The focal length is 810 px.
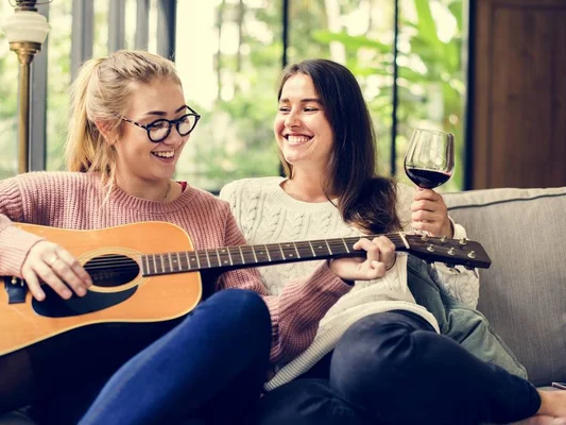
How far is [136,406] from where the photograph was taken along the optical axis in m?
1.36

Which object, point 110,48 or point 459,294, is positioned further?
point 110,48

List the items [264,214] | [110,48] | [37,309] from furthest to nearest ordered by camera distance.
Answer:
[110,48] > [264,214] > [37,309]

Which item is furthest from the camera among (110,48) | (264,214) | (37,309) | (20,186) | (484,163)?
(484,163)

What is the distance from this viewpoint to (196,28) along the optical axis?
5.00 meters

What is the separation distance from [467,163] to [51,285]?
3.78 meters

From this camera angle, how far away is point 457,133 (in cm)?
560

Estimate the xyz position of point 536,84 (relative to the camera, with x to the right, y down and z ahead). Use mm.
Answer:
(1529, -771, 4871)

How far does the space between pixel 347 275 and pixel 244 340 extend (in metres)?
0.34

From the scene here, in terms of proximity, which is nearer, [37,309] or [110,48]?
[37,309]

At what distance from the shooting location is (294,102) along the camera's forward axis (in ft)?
7.11

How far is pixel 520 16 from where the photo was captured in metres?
4.87

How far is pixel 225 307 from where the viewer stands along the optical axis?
1456 millimetres

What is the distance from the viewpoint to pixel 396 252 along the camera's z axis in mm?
1812

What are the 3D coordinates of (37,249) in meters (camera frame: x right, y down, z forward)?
(-0.48, 0.07, 1.57)

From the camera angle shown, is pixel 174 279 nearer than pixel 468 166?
Yes

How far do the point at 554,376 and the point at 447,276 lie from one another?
405 millimetres

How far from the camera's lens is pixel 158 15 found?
3.97 m

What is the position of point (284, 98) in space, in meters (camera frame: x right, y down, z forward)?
(0.00, -0.31, 2.19)

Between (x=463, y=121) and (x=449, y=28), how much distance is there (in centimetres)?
111

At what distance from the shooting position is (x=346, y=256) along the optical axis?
1.70 metres

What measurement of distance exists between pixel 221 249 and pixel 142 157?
33 cm

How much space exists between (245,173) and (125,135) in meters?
4.00
